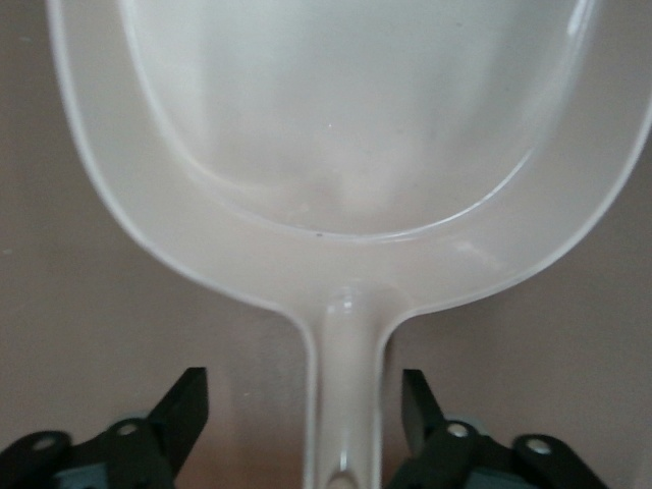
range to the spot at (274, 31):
173 mm
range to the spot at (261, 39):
174 mm
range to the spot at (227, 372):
234 mm
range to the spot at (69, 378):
242 mm
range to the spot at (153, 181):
168 mm
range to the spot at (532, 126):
180 mm
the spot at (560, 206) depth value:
165 mm
